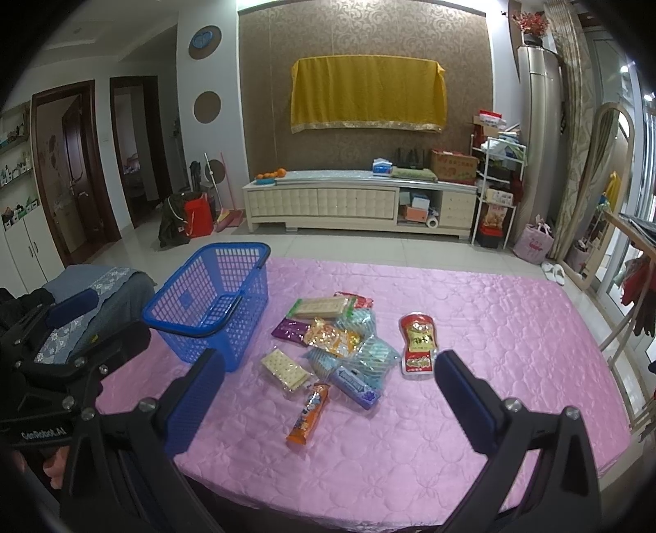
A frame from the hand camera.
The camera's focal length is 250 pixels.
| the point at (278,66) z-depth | 1.4 meters |
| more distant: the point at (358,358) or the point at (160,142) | The point at (160,142) |
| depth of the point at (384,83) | 1.3 meters |
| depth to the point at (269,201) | 1.7 meters |
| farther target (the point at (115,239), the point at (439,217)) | The point at (115,239) |
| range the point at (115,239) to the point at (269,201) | 2.0 meters |
